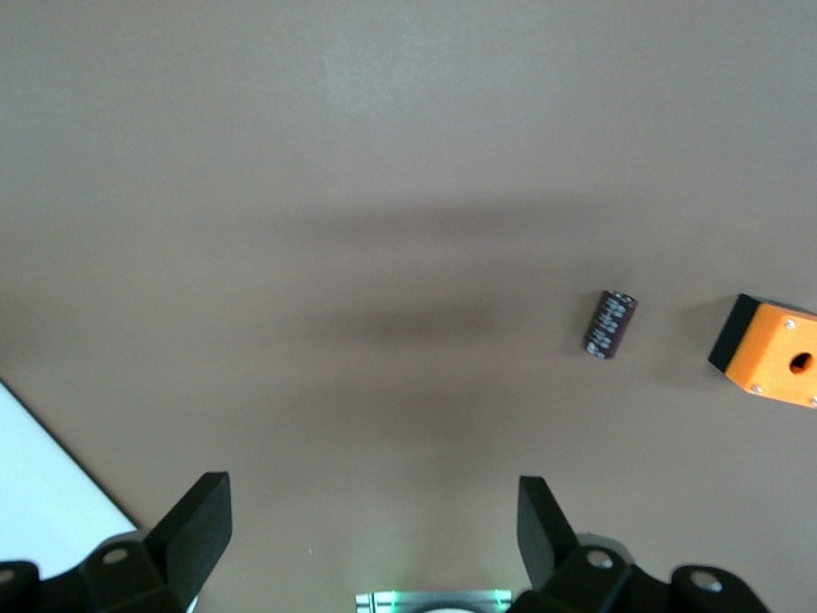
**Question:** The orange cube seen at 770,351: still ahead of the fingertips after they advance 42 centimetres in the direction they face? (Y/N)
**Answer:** N.

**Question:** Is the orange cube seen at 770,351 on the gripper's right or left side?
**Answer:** Right.

